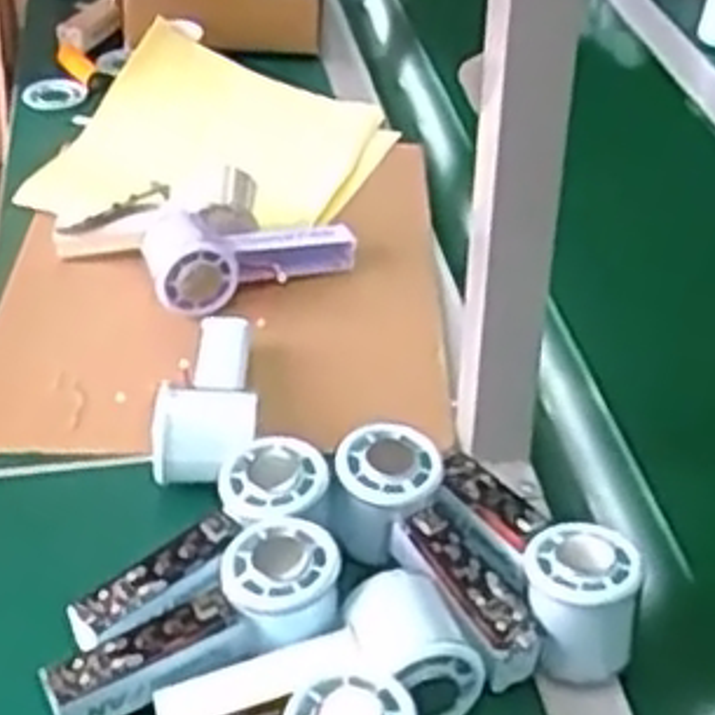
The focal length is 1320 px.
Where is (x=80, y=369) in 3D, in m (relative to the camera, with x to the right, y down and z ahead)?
(-0.180, 0.007, 0.862)

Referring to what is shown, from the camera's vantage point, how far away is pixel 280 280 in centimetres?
91.4

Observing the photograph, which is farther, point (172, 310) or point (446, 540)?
point (172, 310)

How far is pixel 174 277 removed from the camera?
894 millimetres

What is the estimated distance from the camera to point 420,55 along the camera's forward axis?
7.730 feet

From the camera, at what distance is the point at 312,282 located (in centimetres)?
92.5

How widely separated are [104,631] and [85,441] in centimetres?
18.0

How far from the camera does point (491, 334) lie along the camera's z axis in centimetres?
89.3

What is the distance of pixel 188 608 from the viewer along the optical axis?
651 mm

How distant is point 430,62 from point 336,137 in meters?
1.298

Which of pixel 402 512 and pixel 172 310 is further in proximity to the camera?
pixel 172 310

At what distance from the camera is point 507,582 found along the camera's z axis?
67.0cm

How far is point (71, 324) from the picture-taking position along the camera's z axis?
922 mm

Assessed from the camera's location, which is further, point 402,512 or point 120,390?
point 120,390

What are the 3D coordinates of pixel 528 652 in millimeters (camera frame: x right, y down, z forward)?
(84, 144, 660)

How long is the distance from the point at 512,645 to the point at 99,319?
1.333 feet

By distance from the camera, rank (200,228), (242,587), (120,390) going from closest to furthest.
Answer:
(242,587), (120,390), (200,228)

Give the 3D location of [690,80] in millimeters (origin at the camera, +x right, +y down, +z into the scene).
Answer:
(315, -261, 1228)

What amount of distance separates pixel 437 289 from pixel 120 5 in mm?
486

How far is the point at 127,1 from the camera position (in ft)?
3.929

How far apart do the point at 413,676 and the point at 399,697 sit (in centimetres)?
2.2

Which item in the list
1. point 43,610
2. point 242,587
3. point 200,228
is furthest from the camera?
point 200,228

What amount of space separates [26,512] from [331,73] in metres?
0.586
